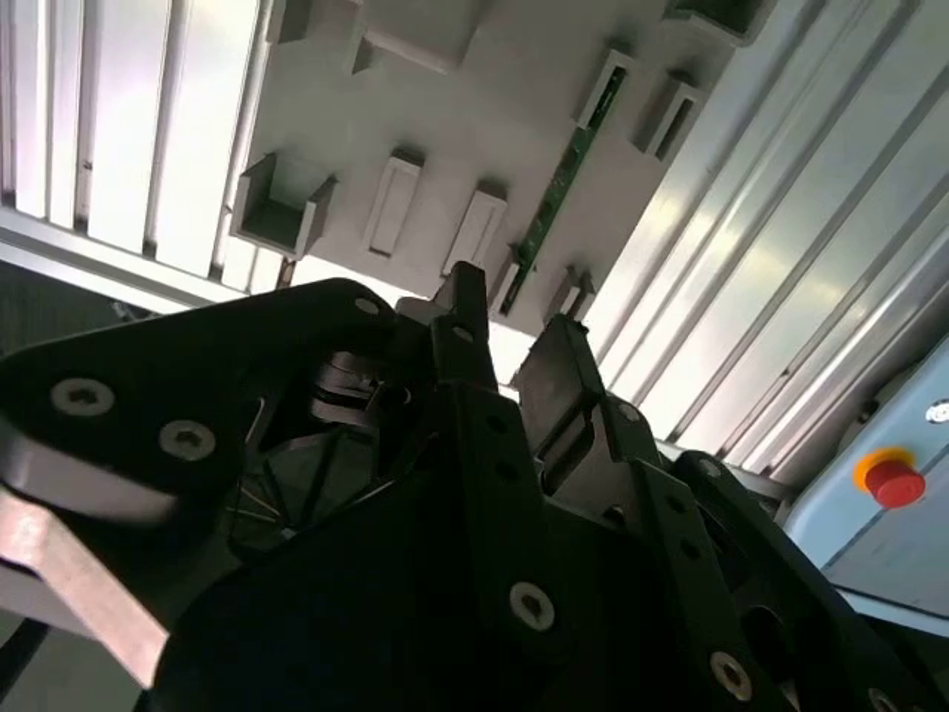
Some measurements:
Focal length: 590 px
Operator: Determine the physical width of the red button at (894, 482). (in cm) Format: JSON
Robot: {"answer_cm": 3.1}
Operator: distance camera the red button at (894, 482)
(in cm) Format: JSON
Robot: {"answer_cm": 34.9}
